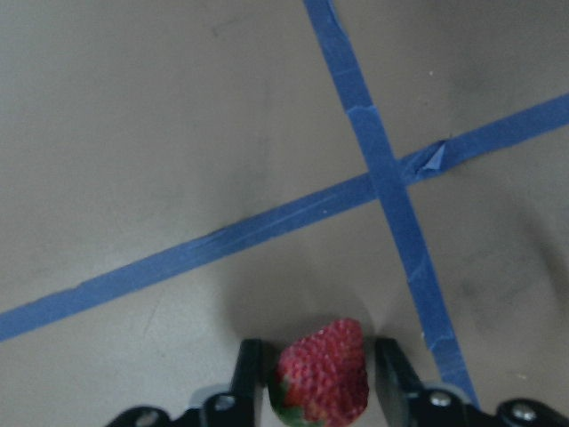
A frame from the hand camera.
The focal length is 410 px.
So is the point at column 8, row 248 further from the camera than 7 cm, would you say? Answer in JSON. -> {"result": true}
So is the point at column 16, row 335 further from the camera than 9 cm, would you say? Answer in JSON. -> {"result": true}
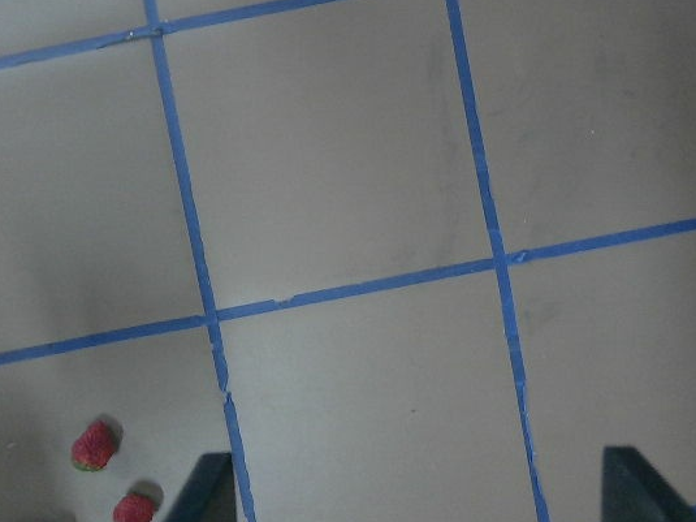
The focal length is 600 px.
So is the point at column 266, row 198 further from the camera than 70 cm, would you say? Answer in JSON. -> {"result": false}
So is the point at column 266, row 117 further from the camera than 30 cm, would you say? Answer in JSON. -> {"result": true}
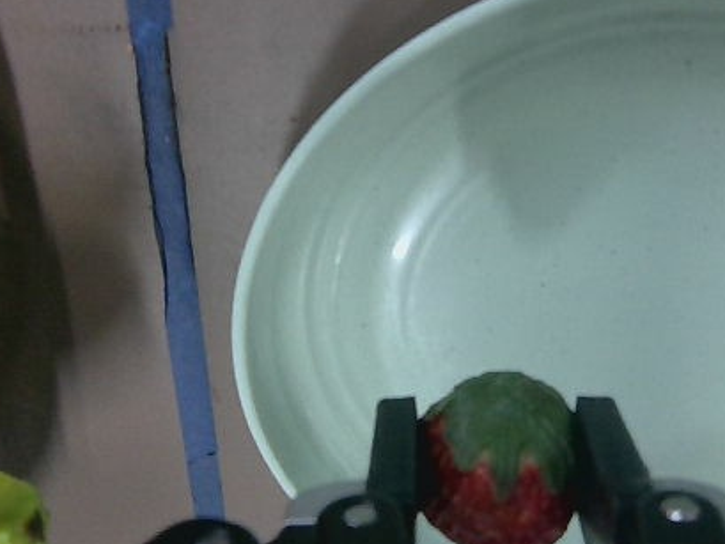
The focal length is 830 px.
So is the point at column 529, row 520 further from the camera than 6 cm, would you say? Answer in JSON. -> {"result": true}
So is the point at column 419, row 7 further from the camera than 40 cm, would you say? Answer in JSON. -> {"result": false}
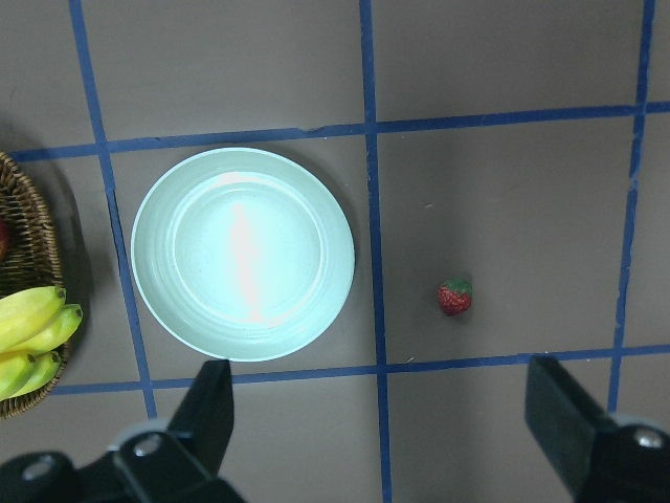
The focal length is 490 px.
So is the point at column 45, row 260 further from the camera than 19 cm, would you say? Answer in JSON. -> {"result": true}
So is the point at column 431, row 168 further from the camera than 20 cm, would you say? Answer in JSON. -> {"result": true}
